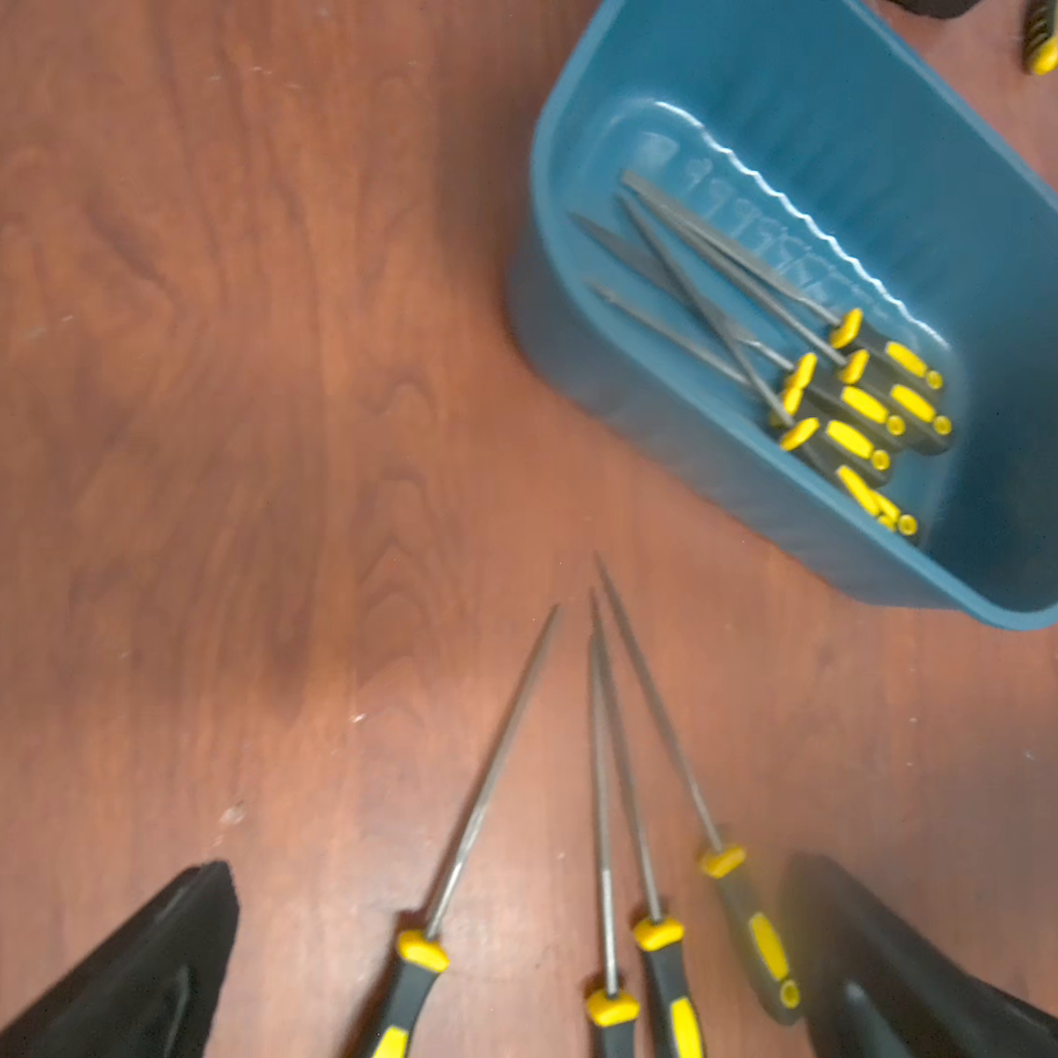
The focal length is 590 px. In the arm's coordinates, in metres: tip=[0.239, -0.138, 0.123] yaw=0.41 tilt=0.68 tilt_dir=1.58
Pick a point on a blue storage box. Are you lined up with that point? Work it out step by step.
Blue storage box: pixel (775, 108)
Where the gripper would land, going straight down: (415, 747)
Offset right in the image ≈ 0.139 m
Offset up in the image ≈ 0.237 m
Image right, in the arm's axes = (cos(yaw), sin(yaw)) = (cos(0.41), sin(0.41)) = (0.917, 0.399)
Image up, in the arm's axes = (-sin(yaw), cos(yaw)) = (-0.399, 0.917)
Move = offset right × image right + offset up × image up = 0.139 × (0.917, 0.399) + 0.237 × (-0.399, 0.917) = (0.033, 0.273) m
Target = tip + move = (0.239, -0.138) + (0.033, 0.273) = (0.272, 0.135) m
Length of the move = √(0.033² + 0.273²) = 0.275 m
Lined up (within 0.02 m)? 0.275 ≥ 0.02, so no
